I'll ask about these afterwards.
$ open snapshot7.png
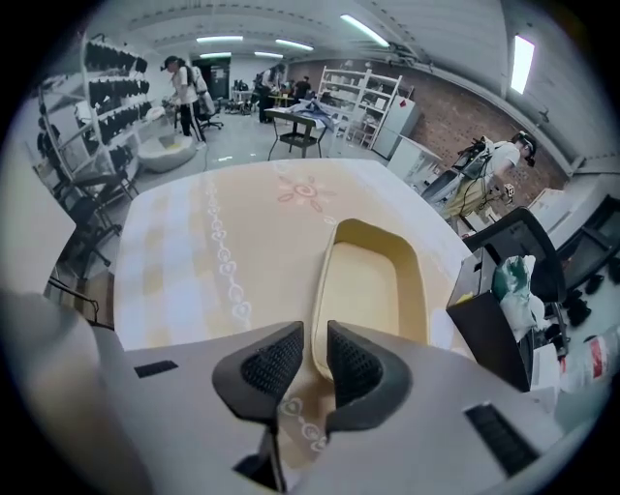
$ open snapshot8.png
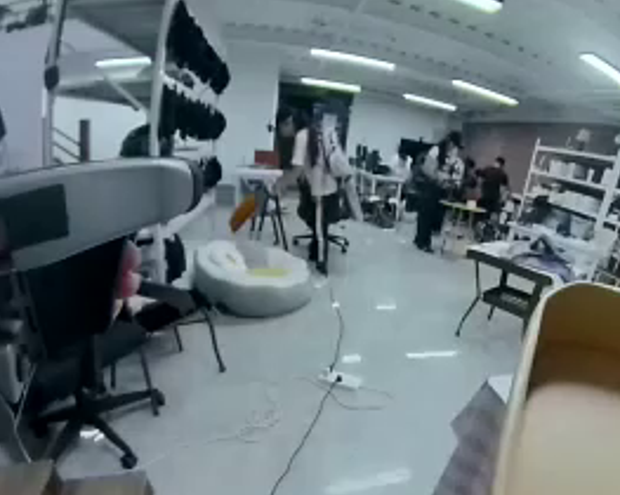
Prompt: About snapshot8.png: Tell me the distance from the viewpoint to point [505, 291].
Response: 278 cm

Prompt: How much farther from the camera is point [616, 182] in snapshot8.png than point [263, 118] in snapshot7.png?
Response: 109 cm

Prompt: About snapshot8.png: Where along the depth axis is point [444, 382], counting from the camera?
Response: 214 cm

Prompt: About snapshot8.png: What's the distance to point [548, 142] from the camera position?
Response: 675 cm

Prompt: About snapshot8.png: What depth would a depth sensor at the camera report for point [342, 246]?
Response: 534 cm

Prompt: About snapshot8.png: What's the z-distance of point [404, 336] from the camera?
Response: 281 cm

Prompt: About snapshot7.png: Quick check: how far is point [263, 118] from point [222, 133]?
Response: 171 cm

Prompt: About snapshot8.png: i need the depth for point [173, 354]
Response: 263 cm

